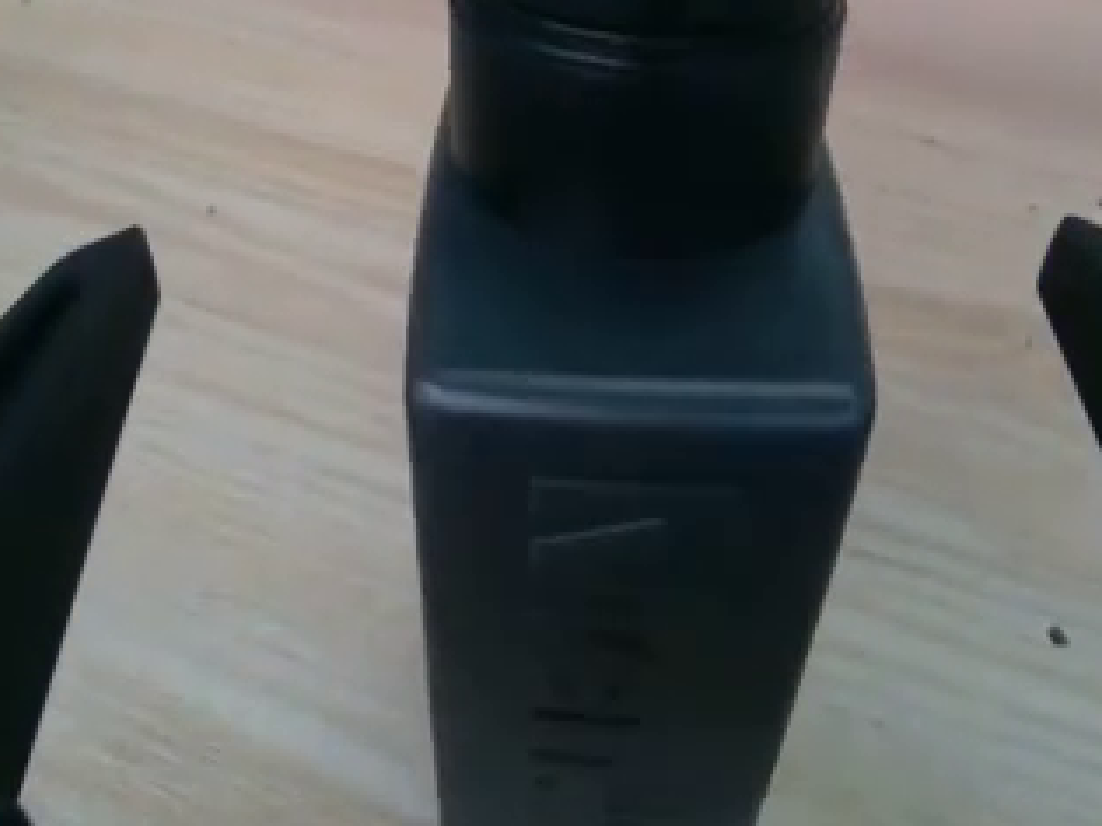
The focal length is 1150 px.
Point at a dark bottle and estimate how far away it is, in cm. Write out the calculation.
Pixel: (641, 379)
Endpoints: (416, 278), (857, 290)
Apparent size = √((857 − 416)² + (290 − 278)²) = 441 px
Physical size ≈ 3.3 cm
Distance = focal length × physical size / apparent size = 1150 × 3.3 / 441 = 8.6 cm
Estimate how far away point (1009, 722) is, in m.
0.166
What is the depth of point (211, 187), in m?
0.277
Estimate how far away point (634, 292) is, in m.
0.086
